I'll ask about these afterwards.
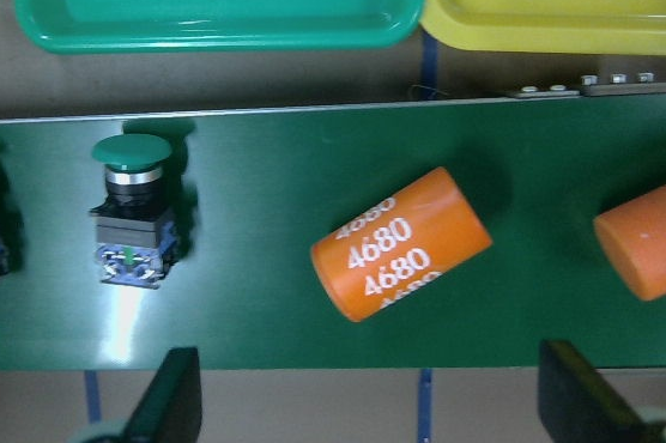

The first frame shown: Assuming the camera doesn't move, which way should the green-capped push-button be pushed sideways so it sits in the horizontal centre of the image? right
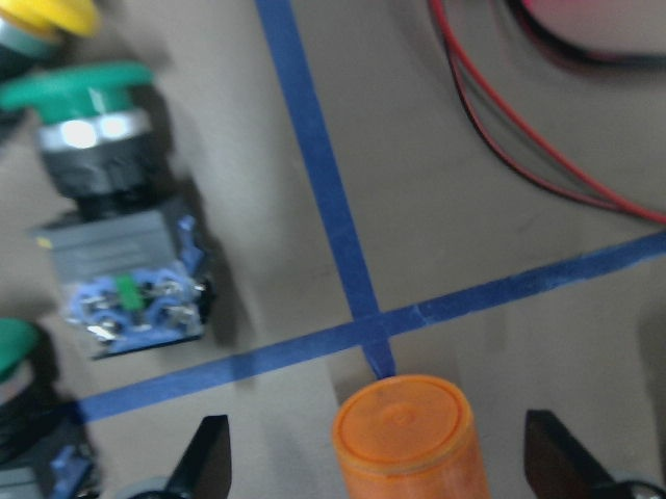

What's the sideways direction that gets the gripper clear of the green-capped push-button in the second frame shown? right
